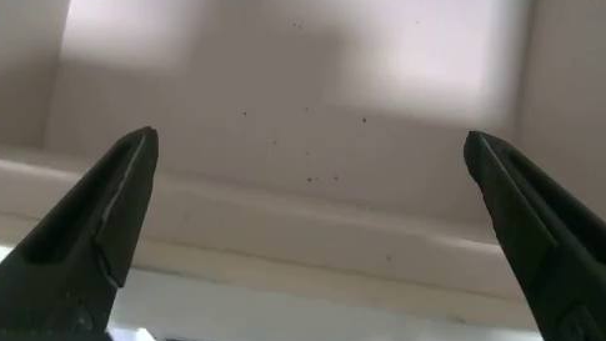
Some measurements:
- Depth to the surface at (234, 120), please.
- 28.0 centimeters
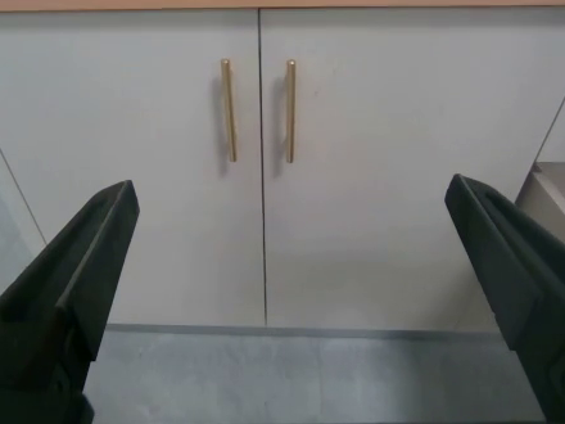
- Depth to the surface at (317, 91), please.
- 54.4 centimeters
